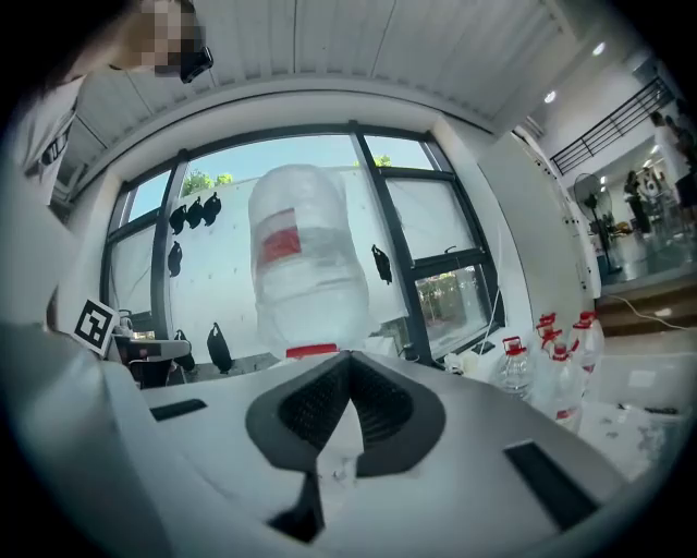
**Which has the larger distance to the camera, the bottle near 305,256 or the point at 478,282?**
The point at 478,282

**Is the point at 264,158 more than 820 millimetres from where the picture was taken? Yes or no?**
Yes

**Calculate the distance from the bottle near 305,256 to the point at 390,292. A rough figure will do.**
Approx. 850 millimetres

**Depth estimate for the point at 425,298, please. A rough figure will do.**
Approx. 1120 millimetres

**please estimate depth for the point at 390,292
A rough figure will do.**
Approx. 1054 millimetres

**What's the camera depth reading for the point at 266,141? A rough figure will do.**
Approx. 1196 millimetres

**the point at 444,190 or the point at 403,247 nearer to camera**
The point at 403,247

